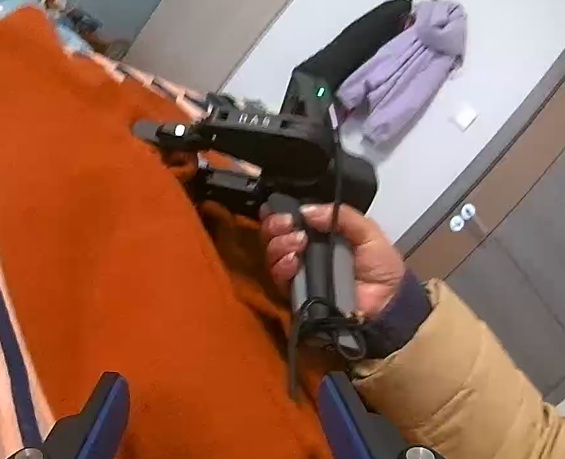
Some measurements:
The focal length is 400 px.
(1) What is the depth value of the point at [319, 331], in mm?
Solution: 244 millimetres or so.
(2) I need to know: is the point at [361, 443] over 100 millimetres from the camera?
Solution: no
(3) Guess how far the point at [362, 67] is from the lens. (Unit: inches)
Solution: Close to 56.3 inches.
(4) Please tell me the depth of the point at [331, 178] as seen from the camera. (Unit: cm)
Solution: It's about 26.4 centimetres away.
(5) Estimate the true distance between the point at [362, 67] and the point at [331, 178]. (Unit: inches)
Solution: roughly 52.7 inches
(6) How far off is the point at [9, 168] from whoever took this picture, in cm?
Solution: About 19.6 centimetres from the camera.
